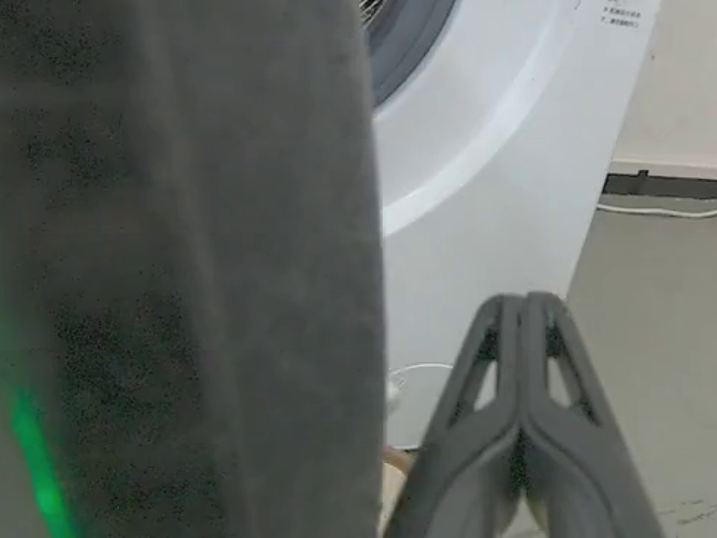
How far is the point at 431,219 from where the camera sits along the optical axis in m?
0.528

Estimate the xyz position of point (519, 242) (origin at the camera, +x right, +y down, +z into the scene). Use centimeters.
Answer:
(12.3, -2.0, 54.8)

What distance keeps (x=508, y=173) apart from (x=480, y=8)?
116 millimetres

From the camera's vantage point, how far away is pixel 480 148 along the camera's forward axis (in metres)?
0.503

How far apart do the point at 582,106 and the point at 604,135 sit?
1.25 inches

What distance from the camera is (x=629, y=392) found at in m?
0.815

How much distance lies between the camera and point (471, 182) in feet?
1.673

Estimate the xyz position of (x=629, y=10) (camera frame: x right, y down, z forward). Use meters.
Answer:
(0.173, -0.170, 0.442)

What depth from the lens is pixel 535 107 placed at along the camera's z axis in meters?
0.479

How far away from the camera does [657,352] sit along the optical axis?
0.878 metres

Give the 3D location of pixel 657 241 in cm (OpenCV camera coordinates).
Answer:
(47.7, -4.5, 109.4)

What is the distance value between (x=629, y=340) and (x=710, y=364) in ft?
0.367

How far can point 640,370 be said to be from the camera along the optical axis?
33.37 inches

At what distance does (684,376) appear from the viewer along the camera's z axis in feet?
2.769

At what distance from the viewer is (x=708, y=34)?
102.8cm

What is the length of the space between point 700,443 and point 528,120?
0.488m
